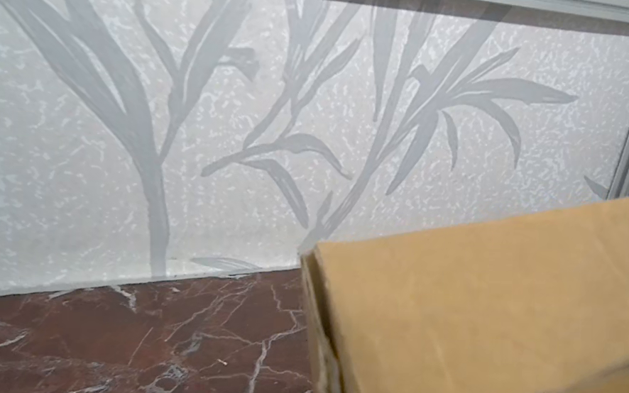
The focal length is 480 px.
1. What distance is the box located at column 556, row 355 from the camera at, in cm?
The box located at column 556, row 355 sits about 7.1 cm away.
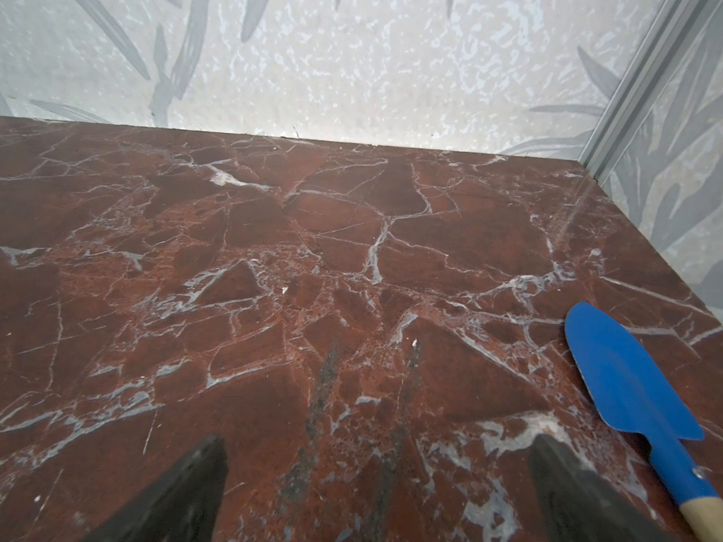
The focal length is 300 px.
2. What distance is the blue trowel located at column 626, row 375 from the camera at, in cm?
The blue trowel located at column 626, row 375 sits about 18.8 cm away.
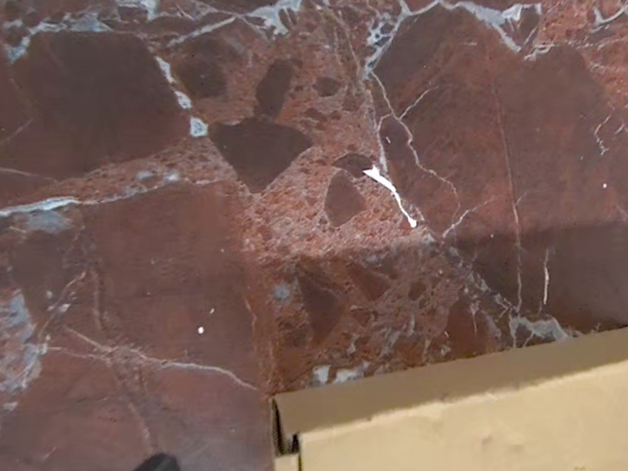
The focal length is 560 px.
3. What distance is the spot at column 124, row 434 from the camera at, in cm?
The spot at column 124, row 434 sits about 19.9 cm away.
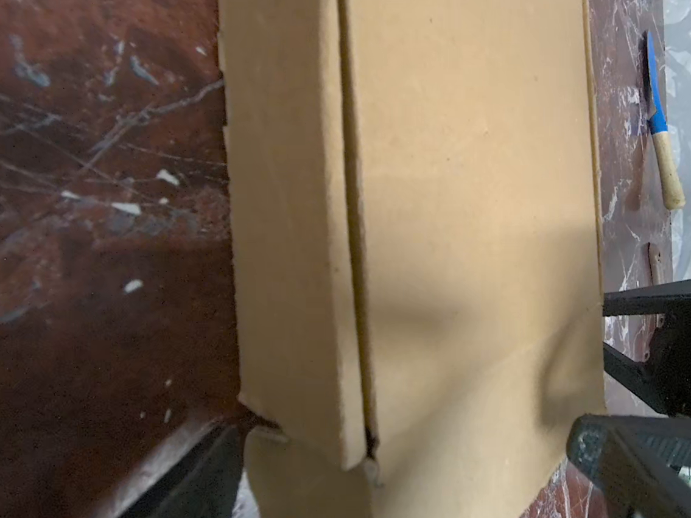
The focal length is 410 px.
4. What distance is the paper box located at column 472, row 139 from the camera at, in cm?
The paper box located at column 472, row 139 sits about 11.1 cm away.
